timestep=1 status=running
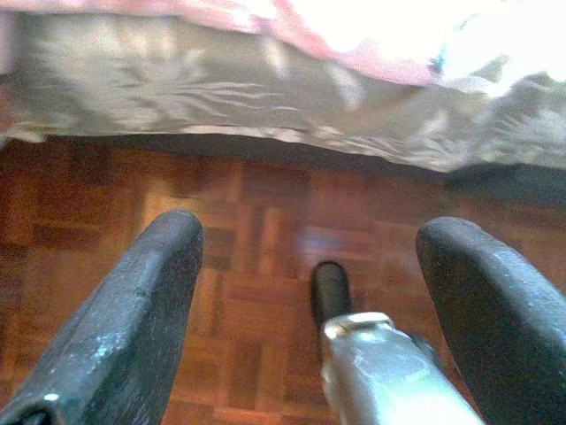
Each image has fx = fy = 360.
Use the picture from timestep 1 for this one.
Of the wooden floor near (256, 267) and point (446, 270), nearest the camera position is point (446, 270).
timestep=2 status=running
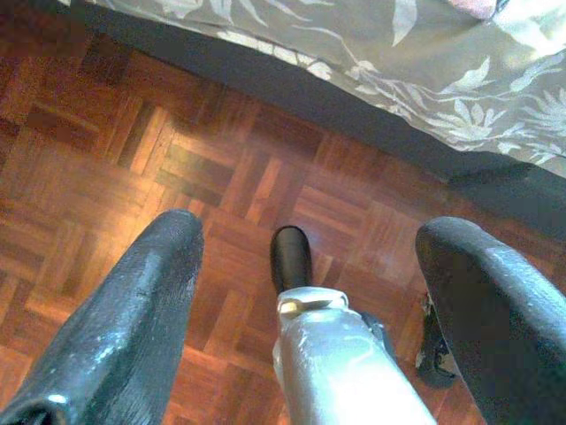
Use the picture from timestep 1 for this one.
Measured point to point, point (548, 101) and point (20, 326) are 85 cm apart.
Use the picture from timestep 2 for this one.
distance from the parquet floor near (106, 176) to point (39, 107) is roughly 17 cm
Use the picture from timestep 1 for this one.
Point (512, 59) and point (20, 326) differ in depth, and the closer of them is point (512, 59).
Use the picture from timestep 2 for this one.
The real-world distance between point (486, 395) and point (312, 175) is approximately 60 cm.
